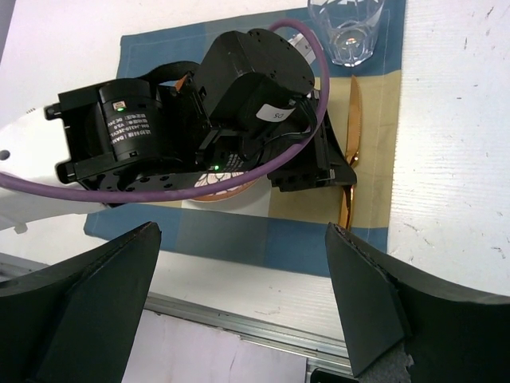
Does the TCP fall short of the placemat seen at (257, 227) after 200 mm along its heading? Return a boolean.
False

How much do the fingers need to go left or right to get in line with the placemat? Answer in a sentence.
I'd say 9 mm right.

